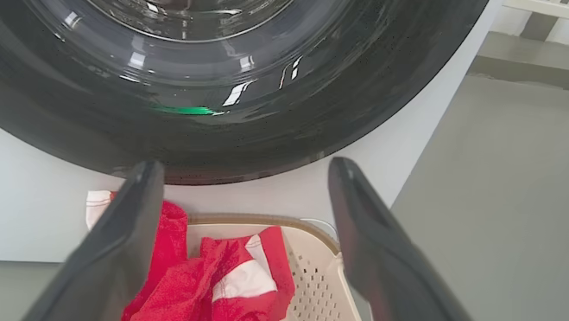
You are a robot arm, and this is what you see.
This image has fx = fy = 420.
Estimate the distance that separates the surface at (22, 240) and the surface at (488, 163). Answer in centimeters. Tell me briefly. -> approx 106.1 centimetres
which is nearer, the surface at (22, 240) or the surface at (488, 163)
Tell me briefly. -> The surface at (22, 240) sits closer.
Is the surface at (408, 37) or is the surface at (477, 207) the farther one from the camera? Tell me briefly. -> I think the surface at (477, 207).
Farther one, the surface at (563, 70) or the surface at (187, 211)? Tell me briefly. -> That would be the surface at (563, 70).
